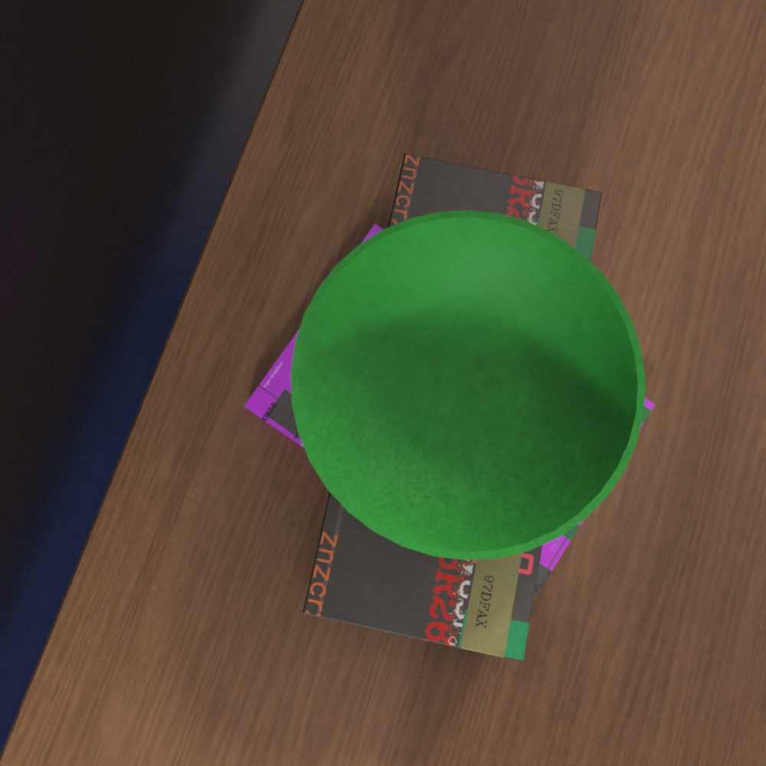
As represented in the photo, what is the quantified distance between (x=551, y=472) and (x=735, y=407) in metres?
0.14

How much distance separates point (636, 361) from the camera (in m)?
0.27

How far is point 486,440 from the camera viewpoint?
0.991 ft

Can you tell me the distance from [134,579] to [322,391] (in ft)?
0.51

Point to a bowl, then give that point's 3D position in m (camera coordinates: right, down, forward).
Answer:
[467, 384], at (0.037, 0.001, 0.306)

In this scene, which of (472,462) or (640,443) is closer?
(472,462)

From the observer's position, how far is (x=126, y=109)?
300mm

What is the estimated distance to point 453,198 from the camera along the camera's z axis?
32.5cm

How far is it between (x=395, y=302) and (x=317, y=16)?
0.21 meters

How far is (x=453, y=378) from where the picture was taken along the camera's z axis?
30.6 cm

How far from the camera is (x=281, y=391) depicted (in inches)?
14.18

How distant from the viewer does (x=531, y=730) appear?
0.34m

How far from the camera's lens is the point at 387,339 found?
0.31m

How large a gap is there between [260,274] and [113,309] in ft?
0.26

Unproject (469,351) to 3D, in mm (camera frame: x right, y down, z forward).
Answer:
(38, -14, 309)

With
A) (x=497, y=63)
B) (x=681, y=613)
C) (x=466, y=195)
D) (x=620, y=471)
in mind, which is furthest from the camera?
(x=497, y=63)

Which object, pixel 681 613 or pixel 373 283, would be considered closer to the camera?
pixel 373 283

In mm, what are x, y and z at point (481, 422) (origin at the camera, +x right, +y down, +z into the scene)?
(43, 17, 303)
